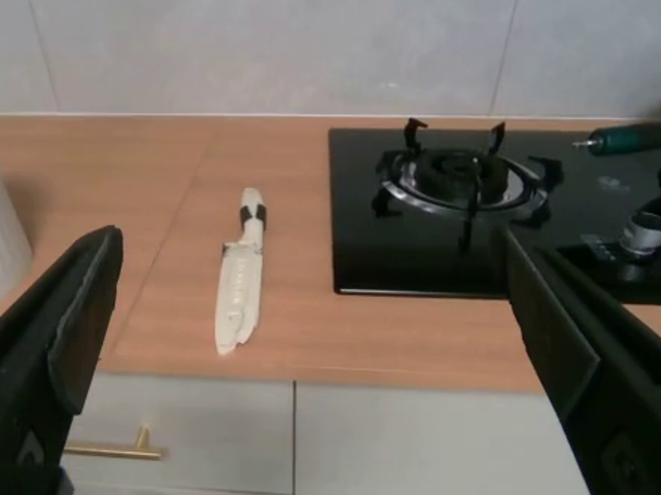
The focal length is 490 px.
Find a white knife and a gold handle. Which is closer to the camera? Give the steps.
White knife: pixel (239, 281), depth ≈ 47.1 cm
Gold handle: pixel (84, 449), depth ≈ 57.5 cm
Depths: 47.1 < 57.5
Closer to the camera: white knife
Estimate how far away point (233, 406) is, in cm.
50.6
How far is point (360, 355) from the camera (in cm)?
42.1
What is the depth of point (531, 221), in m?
0.565
